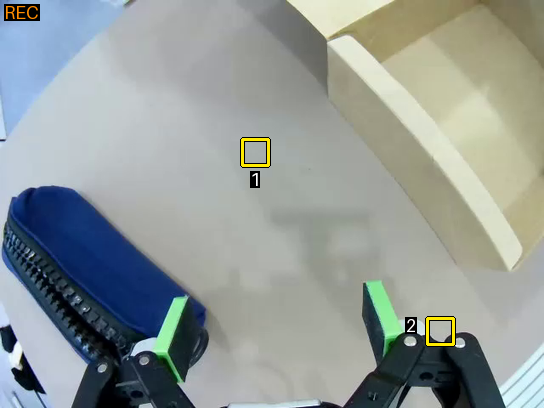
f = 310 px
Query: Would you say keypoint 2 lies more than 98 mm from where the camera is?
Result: yes
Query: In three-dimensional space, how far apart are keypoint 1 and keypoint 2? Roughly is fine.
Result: 225 mm
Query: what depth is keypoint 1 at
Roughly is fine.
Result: 264 mm
